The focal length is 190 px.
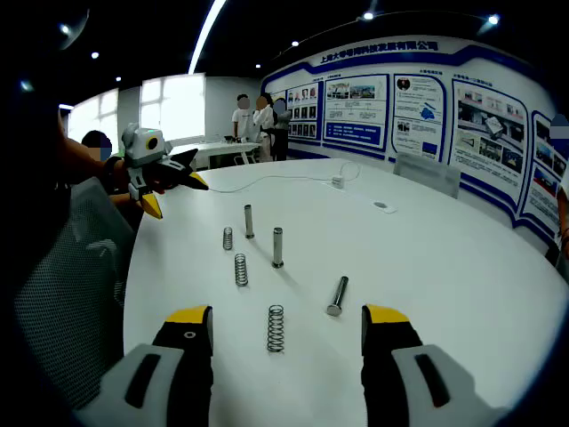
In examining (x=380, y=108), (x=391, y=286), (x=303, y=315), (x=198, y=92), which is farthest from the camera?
(x=198, y=92)

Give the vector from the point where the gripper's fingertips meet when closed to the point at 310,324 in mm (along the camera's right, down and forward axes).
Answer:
(20, 47, 50)

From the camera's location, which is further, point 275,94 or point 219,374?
point 275,94

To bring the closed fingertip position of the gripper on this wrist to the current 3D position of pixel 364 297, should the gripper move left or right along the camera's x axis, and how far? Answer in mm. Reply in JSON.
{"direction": "right", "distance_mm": 92}

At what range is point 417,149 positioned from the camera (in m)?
1.605

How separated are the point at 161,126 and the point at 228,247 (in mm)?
4710

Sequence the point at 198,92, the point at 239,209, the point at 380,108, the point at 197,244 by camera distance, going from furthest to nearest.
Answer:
the point at 198,92
the point at 380,108
the point at 239,209
the point at 197,244

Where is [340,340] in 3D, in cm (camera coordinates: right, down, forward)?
(5.3, 12.0, 15.6)

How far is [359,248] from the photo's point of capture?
0.984 feet

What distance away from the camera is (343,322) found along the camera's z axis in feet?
0.575

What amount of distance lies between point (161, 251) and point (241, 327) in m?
0.206

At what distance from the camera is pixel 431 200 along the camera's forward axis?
1.889 feet

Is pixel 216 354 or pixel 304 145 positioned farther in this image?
pixel 304 145

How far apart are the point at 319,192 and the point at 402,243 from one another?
29.7cm

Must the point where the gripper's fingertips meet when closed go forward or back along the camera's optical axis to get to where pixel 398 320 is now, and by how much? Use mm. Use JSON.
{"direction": "back", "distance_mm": 53}

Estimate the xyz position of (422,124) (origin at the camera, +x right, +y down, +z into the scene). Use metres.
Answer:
(1.449, -1.027, 1.437)

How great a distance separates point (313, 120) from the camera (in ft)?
9.493

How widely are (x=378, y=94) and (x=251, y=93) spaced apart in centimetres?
355.2

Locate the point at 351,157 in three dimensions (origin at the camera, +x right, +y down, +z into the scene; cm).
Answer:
(91.2, -89.5, 247.5)

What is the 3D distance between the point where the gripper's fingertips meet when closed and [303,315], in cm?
7.4

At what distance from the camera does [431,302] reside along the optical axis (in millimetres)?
182

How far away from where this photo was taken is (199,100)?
3.488 metres

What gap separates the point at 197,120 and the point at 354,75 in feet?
11.757

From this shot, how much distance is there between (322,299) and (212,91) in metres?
5.023

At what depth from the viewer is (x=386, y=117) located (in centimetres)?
179.6

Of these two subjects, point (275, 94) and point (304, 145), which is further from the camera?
point (275, 94)

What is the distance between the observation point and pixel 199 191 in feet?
1.783
